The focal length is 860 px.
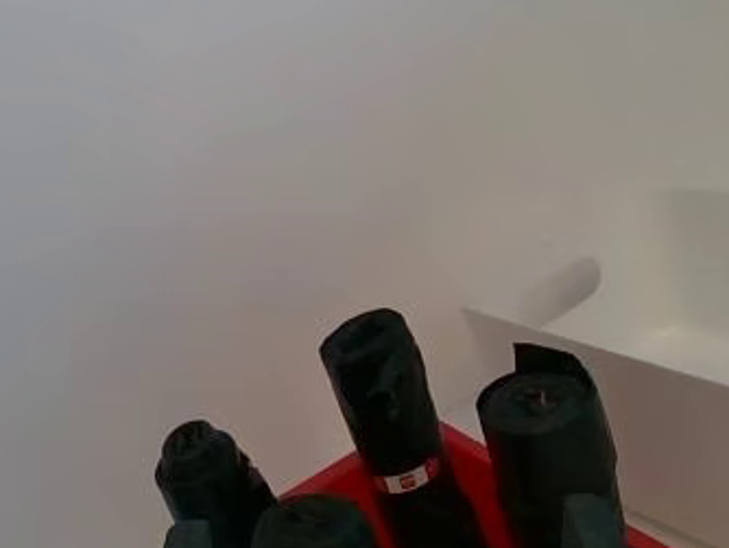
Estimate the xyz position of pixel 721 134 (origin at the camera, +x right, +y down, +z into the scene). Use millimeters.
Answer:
(302, -118, 728)

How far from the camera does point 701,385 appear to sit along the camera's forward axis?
0.395 meters

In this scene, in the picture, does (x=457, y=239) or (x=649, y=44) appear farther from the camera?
(x=649, y=44)

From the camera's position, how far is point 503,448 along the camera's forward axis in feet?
1.026

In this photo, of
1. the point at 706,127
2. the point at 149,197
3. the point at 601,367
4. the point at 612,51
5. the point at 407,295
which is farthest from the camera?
the point at 706,127

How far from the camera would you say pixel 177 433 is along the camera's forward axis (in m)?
0.376

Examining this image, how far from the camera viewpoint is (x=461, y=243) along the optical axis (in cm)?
61.8

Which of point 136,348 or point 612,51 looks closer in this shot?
point 136,348

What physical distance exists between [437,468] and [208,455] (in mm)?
124

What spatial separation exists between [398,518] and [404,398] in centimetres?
7.3

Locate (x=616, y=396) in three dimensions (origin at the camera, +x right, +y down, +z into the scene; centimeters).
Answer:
(13.1, 6.4, 45.2)

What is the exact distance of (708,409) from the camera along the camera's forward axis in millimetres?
400

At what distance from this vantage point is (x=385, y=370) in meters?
0.395

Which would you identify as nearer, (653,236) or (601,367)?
(601,367)

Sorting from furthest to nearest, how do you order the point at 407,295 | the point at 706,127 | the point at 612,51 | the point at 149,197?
1. the point at 706,127
2. the point at 612,51
3. the point at 407,295
4. the point at 149,197

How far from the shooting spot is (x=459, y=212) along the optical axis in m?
0.612

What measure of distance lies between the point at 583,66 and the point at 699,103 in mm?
131

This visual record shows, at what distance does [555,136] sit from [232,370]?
29.4 cm

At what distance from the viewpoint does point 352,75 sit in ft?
1.805

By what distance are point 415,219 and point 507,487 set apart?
0.299 meters

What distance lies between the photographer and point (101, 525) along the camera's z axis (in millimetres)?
525

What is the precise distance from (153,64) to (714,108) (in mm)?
473

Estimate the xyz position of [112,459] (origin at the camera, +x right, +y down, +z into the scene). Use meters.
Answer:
(-0.153, 0.112, 0.520)
